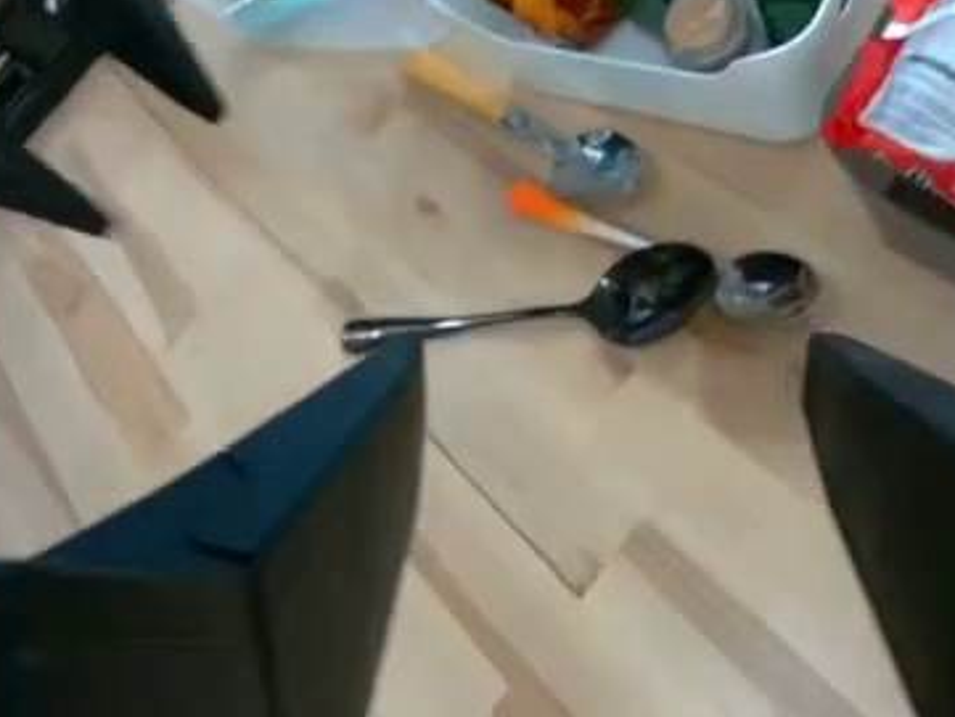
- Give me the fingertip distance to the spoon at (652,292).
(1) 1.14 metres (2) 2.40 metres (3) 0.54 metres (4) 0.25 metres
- (4) 0.25 metres
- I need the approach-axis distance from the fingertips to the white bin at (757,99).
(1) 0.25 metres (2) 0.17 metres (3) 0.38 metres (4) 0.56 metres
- (1) 0.25 metres
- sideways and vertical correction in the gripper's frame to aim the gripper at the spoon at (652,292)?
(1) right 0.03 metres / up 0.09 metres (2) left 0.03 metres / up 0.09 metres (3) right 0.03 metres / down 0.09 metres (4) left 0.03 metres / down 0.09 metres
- (3) right 0.03 metres / down 0.09 metres
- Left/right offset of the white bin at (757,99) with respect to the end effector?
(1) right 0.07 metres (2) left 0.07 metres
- (1) right 0.07 metres
